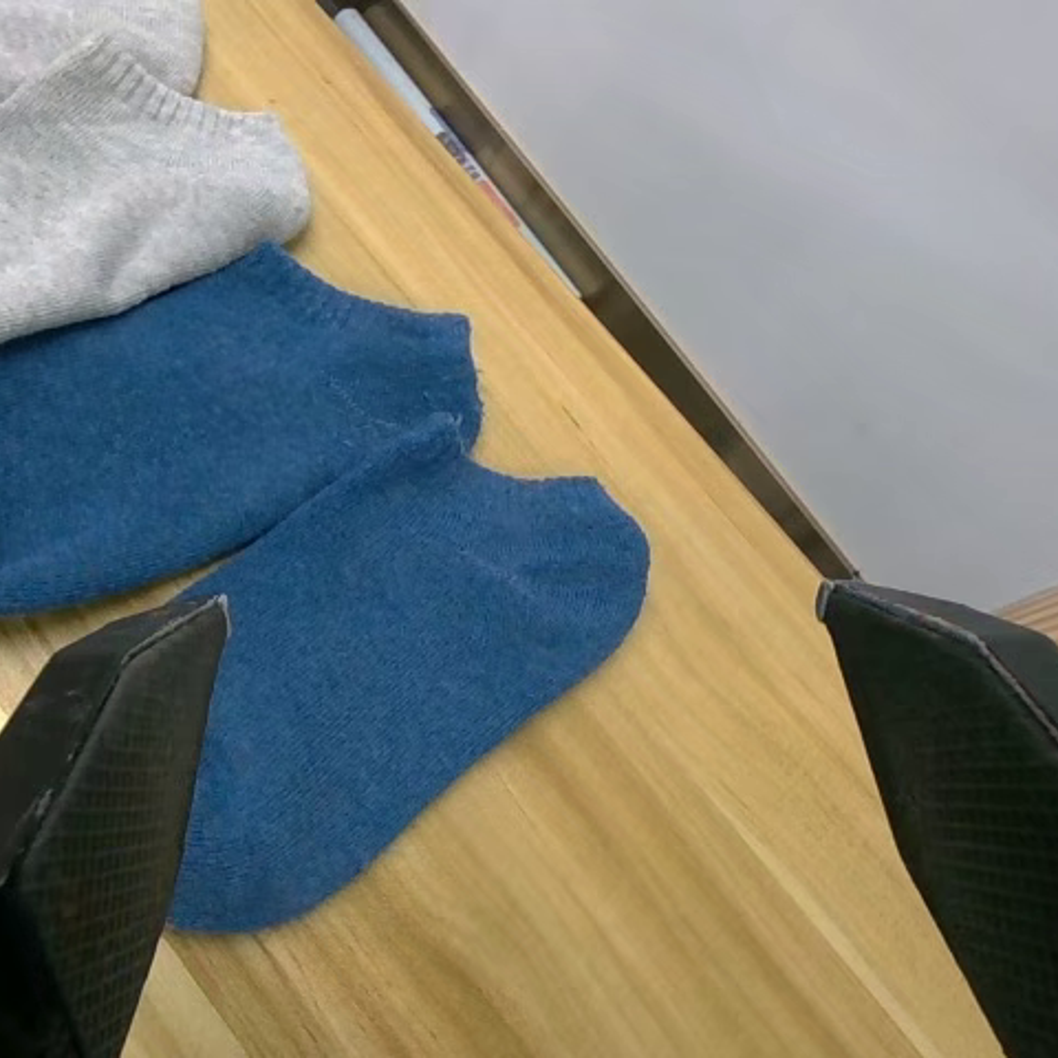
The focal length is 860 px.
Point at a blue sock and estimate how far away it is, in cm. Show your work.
Position in the image: (439, 594)
Opposite edges: (252, 547), (453, 779)
Apparent size = √((453 - 252)² + (779 - 547)²) = 307 px
Real size ≈ 8.2 cm
Distance from the camera = focal length · real size / apparent size = 860 · 8.2 / 307 = 23.0 cm
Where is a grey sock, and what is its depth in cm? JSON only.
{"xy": [106, 188], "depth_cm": 27.1}
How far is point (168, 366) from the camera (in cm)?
24.9
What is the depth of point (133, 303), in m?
0.253
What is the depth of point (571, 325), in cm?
32.6
